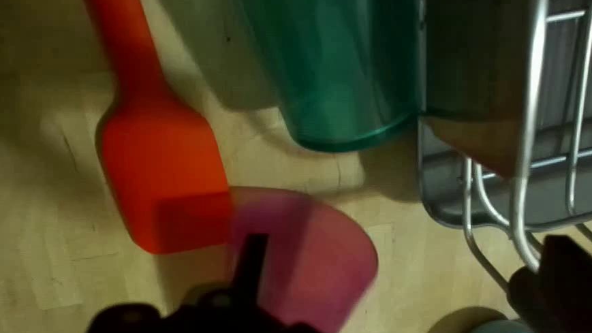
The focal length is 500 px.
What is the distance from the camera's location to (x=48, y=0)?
222 mm

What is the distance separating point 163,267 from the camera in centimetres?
28.8

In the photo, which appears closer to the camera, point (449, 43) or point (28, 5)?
point (449, 43)

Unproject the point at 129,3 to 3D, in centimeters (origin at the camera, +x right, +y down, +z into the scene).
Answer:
(-7.2, -7.0, 22.1)

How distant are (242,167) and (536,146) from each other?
0.167 m

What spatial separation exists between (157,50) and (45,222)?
4.28 inches

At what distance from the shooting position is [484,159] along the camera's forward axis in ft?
0.605

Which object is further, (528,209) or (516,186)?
(528,209)

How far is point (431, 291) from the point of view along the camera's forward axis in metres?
0.339

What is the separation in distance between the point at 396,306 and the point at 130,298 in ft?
0.571

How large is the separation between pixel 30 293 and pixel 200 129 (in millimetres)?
135

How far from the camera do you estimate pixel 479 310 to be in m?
0.357

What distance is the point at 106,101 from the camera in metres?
0.244

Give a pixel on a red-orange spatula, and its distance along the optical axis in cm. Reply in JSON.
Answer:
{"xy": [163, 161], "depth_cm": 25.6}

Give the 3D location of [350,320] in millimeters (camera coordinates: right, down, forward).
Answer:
(37, 106, 335)

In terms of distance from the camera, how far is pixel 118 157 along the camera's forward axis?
252 millimetres

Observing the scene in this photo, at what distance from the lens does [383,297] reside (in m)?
0.333

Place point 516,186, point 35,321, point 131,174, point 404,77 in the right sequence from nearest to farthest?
point 516,186
point 404,77
point 131,174
point 35,321
